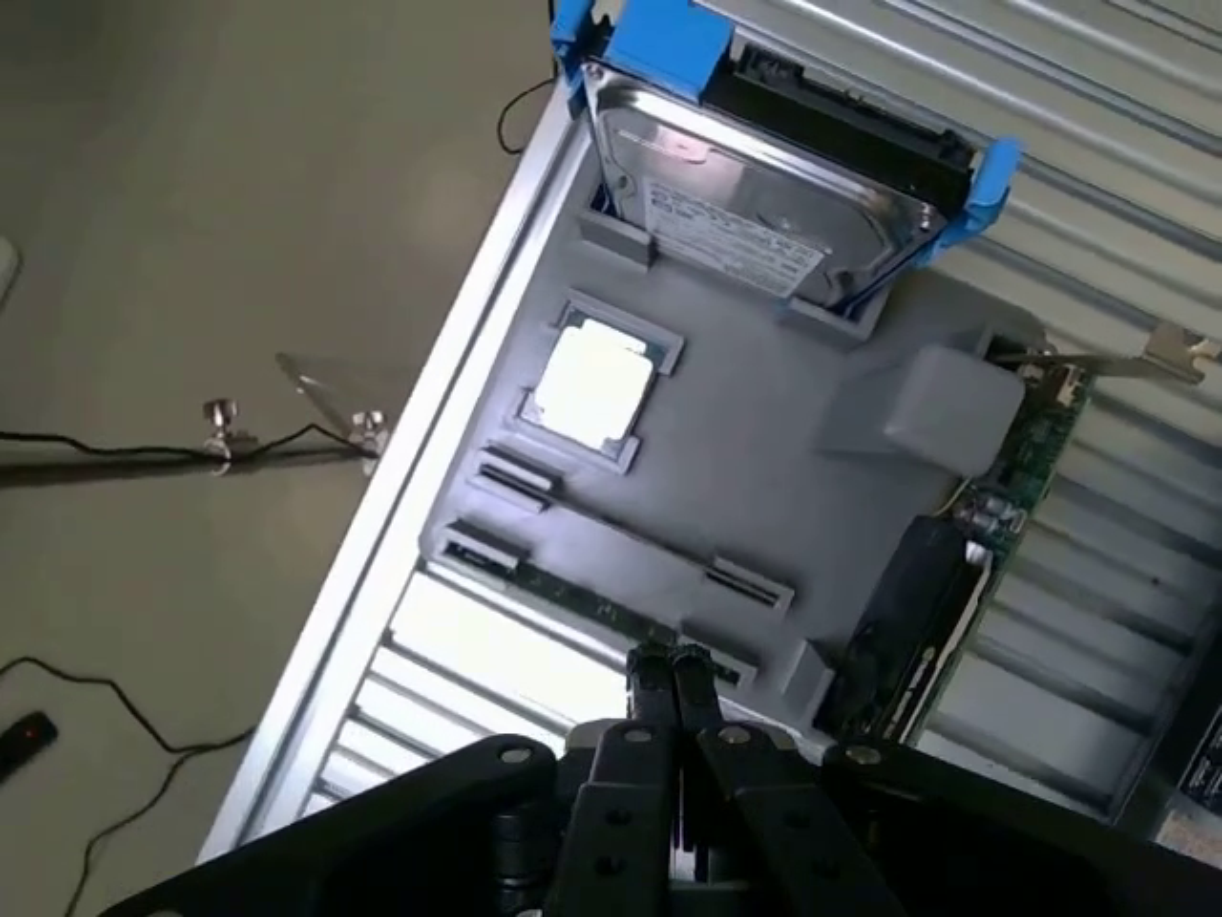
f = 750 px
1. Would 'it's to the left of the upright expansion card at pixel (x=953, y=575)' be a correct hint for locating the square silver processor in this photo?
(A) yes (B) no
A
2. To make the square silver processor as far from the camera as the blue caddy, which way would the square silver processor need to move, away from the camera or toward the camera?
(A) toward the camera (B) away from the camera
A
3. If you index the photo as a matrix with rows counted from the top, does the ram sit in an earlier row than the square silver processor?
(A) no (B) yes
A
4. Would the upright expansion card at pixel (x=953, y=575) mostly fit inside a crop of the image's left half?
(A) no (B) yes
A
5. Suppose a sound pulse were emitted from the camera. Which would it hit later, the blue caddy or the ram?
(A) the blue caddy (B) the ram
B
